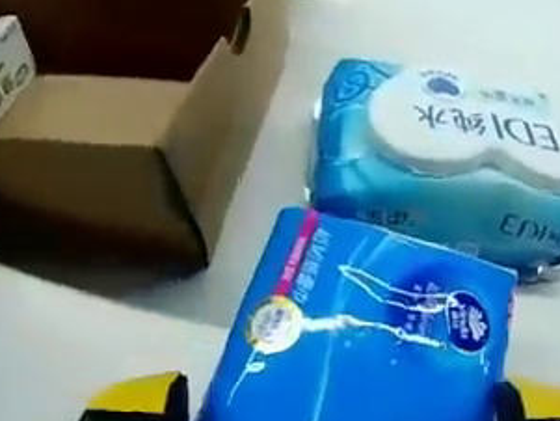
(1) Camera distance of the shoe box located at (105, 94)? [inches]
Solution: 10.3 inches
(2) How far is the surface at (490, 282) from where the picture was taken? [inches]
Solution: 4.9 inches
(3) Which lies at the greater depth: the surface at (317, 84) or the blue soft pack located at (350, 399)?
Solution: The surface at (317, 84)
